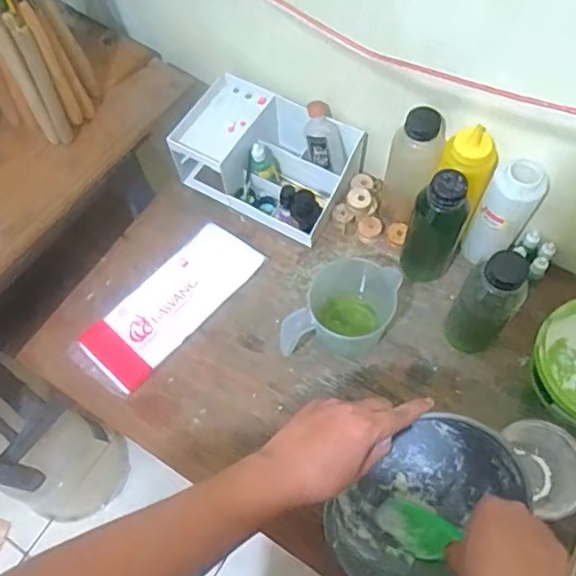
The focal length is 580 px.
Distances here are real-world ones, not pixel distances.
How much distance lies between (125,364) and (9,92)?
39.7 centimetres

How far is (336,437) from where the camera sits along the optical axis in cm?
50.5

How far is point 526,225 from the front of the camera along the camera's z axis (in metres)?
0.751

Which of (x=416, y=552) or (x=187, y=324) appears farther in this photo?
(x=187, y=324)

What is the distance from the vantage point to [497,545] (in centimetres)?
47.6

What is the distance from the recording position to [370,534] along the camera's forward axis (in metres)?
0.643

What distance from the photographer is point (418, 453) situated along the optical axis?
0.655 metres

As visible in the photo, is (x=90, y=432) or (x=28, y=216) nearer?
(x=28, y=216)

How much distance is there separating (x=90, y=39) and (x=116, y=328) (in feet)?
1.520

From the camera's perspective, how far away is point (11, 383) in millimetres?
1132

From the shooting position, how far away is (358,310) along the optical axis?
0.770 metres

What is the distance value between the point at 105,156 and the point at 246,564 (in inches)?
37.76

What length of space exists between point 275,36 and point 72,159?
1.051 ft

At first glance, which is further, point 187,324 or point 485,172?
point 187,324

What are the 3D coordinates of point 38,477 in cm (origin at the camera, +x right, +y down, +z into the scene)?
(-49.7, 37.8, 116.2)

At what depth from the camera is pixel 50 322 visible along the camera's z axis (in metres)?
0.791

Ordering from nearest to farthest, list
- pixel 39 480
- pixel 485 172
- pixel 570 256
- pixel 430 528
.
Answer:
1. pixel 430 528
2. pixel 485 172
3. pixel 570 256
4. pixel 39 480

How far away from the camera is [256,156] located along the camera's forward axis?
809mm

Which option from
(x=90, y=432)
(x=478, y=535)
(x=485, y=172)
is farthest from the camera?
(x=90, y=432)

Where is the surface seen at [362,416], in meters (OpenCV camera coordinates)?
(0.065, 0.112, 0.508)

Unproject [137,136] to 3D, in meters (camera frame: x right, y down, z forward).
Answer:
(-0.211, -0.212, 0.817)

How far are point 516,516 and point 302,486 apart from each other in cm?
18.9

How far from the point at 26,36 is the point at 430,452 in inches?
26.61
